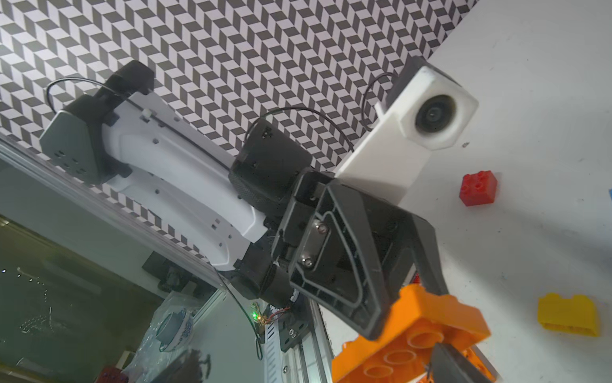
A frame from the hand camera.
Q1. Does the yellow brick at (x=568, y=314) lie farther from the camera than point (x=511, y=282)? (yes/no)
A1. No

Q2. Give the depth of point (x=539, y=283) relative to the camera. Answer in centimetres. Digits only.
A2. 22.6

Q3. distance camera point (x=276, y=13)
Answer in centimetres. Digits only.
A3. 57.9

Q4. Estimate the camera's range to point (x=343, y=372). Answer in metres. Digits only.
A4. 0.109

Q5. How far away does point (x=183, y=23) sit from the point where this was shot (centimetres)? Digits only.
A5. 54.1

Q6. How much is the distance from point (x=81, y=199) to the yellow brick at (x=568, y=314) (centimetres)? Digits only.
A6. 75.2

